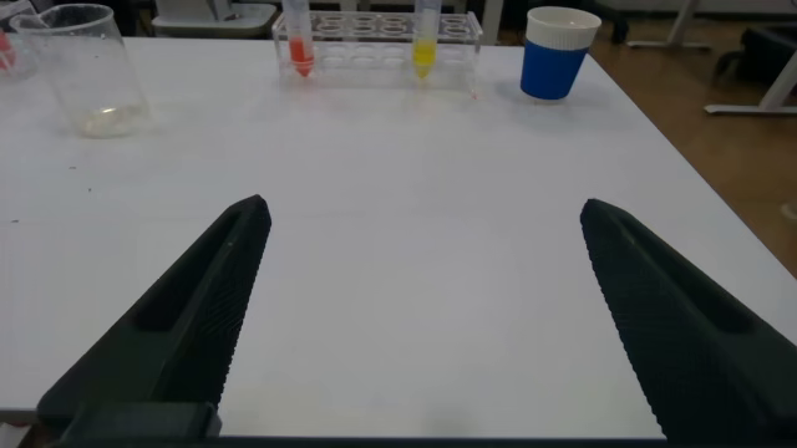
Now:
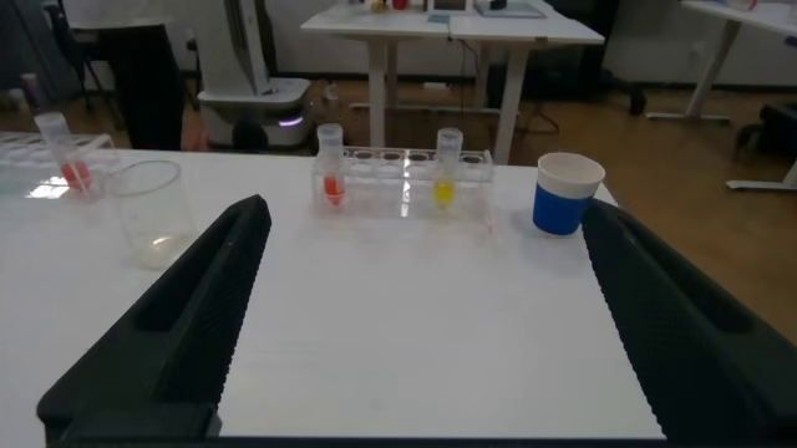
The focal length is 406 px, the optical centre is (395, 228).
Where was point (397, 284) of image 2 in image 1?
[375, 145]
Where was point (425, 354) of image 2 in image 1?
[408, 203]
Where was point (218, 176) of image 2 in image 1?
[170, 57]
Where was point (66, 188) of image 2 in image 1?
out of view
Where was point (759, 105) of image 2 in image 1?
[740, 30]
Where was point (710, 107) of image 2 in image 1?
[691, 35]
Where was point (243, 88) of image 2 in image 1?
[202, 13]
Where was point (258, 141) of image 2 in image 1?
hidden
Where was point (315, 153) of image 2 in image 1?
hidden
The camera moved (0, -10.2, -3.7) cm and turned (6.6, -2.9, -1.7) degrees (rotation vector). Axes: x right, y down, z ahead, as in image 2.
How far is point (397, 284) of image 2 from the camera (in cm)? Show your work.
Same point in image 1: (375, 145)
Lens distortion: small
Without the rotation = (375, 145) rotated by (-6.6, 2.9, 1.7) degrees = (397, 193)
Disparity in y = 193 - 284 = -91 px
Pixels from centre = 193 - 228 = -35 px
Depth = (focal length * move down - pixels from centre * move ahead) / disparity = (406 * (-10.2) - (-35) * (-3.7)) / (-91) = (-4141.2 - 129.5) / (-91) = -4270.7 / (-91) = 46.9 cm
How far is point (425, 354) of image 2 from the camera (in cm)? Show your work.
Same point in image 1: (408, 203)
Lens distortion: small
Without the rotation = (408, 203) rotated by (-6.6, 2.9, 1.7) degrees = (429, 251)
Disparity in y = 251 - 354 = -103 px
Pixels from centre = 251 - 228 = 23 px
Depth = (focal length * move down - pixels from centre * move ahead) / disparity = (406 * (-10.2) - 23 * (-3.7)) / (-103) = (-4141.2 - (-85.1)) / (-103) = -4056.1 / (-103) = 39.4 cm
